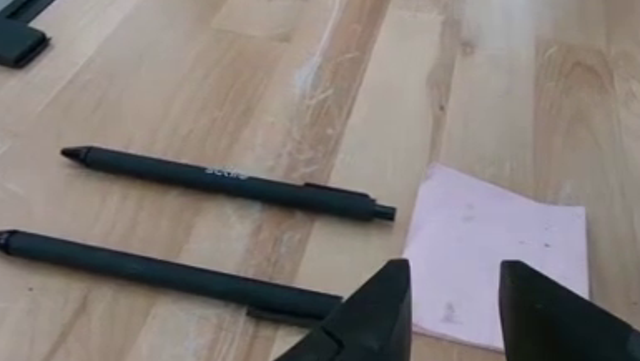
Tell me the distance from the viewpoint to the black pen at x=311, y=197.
9.0 inches
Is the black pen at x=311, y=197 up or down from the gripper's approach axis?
down
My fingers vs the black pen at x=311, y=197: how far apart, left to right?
left: 1.9 inches
